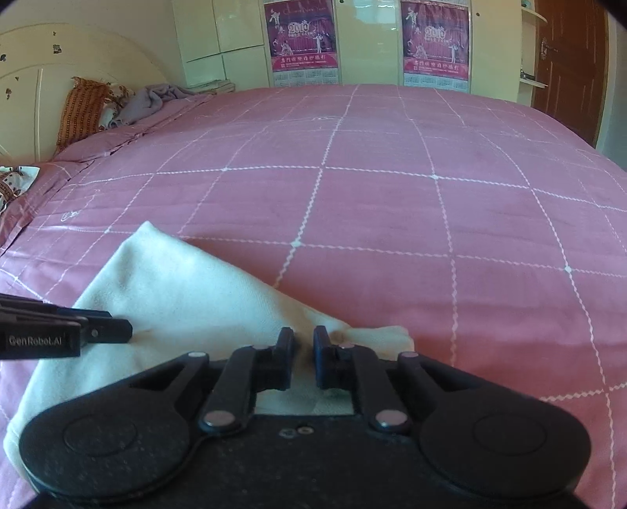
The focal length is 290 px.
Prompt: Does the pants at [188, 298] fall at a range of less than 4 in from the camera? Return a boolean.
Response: false

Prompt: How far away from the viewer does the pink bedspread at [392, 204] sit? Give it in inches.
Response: 12.9

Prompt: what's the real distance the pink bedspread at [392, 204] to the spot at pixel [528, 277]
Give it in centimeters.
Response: 17.6

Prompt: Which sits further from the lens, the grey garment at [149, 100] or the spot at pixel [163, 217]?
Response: grey garment at [149, 100]

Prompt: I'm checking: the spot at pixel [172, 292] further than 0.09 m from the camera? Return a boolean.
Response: true

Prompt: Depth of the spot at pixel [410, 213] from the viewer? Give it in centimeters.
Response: 31.3

